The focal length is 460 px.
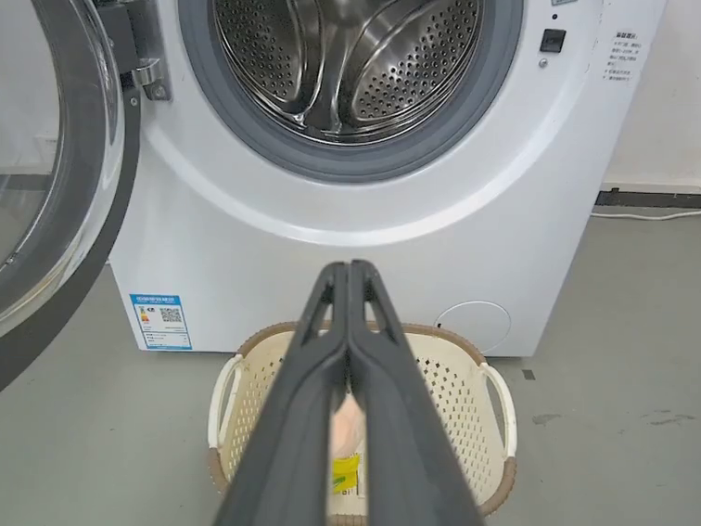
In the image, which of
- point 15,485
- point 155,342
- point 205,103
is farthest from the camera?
point 155,342

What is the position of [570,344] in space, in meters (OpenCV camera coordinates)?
(0.377, 0.142, 0.773)

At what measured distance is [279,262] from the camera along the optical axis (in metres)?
0.591

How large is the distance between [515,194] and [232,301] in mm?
396

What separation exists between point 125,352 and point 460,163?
1.956ft

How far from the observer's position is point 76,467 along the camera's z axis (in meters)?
0.582

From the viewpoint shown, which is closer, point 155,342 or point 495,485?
point 495,485

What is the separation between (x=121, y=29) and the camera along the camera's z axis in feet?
1.313

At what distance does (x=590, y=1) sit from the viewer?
419 millimetres

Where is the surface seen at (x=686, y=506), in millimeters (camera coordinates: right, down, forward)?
(423, 308, 554)

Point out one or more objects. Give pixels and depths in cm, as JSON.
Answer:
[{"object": "cream basket", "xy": [466, 383], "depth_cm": 56.0}, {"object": "washing machine", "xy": [375, 212], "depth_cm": 56.5}, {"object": "grey floor", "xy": [700, 446], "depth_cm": 61.9}]

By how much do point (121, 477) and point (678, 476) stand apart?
72.3cm

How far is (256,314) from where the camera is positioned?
2.119 ft

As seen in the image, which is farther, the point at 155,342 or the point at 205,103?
the point at 155,342

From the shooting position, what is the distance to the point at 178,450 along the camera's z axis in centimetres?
60.3

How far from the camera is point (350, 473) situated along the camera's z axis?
488 millimetres

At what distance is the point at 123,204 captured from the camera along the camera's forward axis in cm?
45.5

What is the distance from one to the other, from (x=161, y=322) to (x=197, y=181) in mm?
240
